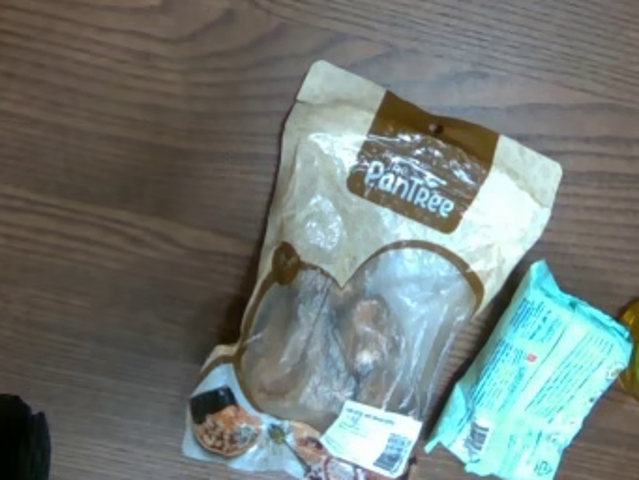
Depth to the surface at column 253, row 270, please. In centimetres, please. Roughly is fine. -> 35 cm
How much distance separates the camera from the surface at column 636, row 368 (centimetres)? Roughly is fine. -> 35 cm
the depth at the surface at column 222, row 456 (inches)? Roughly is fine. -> 13 in
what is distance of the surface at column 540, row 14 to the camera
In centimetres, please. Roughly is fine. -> 34 cm
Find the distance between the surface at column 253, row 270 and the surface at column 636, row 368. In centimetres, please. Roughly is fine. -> 23 cm
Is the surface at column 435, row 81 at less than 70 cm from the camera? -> yes
